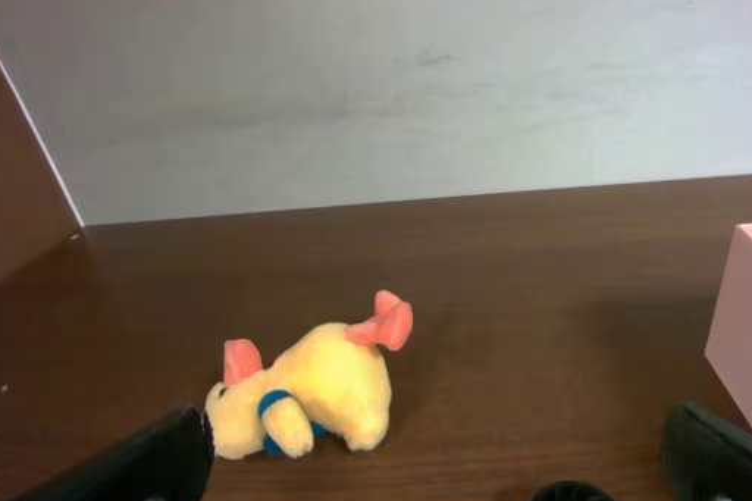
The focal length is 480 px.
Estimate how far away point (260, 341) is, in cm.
40.0
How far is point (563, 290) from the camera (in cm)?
42.2
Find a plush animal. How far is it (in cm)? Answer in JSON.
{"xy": [322, 393], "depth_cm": 28.3}
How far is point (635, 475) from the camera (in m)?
0.262
